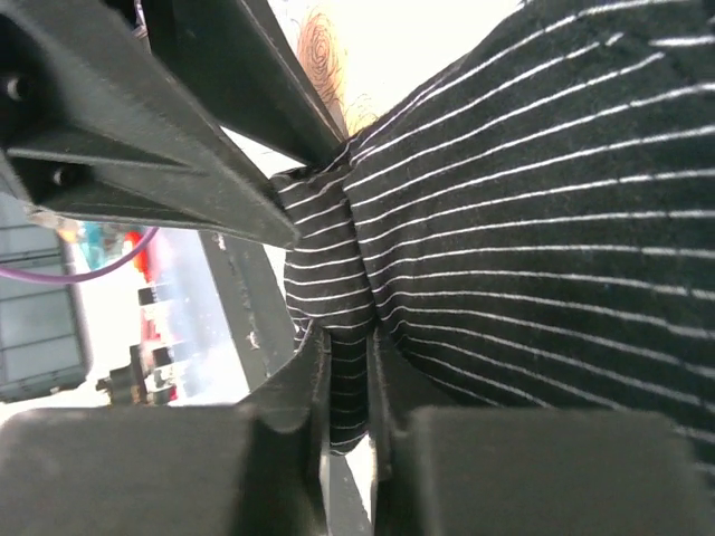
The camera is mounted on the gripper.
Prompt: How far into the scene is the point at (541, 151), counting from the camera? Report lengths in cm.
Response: 8.6 cm

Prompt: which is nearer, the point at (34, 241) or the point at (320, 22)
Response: the point at (320, 22)

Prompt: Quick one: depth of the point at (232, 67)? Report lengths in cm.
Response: 13.7 cm

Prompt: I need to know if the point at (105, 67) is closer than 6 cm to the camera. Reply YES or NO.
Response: NO

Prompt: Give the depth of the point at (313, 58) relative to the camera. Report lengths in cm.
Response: 16.7 cm

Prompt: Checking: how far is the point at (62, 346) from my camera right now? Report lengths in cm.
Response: 195.3 cm

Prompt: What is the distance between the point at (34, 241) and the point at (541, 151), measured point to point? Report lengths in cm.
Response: 253.9 cm

